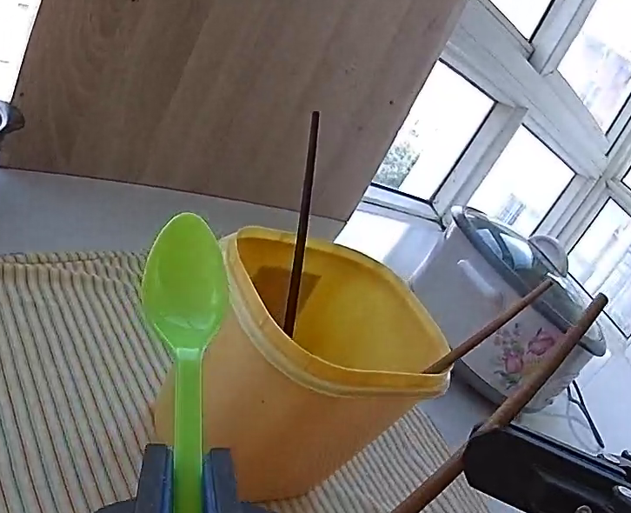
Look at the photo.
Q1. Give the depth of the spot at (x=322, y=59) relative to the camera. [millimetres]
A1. 654 millimetres

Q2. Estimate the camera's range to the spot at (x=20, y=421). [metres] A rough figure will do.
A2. 0.27 metres

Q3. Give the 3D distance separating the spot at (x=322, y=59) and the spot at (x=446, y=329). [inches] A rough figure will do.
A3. 14 inches

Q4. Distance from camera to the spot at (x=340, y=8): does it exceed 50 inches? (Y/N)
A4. N

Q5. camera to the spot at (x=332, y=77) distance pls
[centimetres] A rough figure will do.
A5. 68 centimetres

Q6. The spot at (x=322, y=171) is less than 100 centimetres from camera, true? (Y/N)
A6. Y

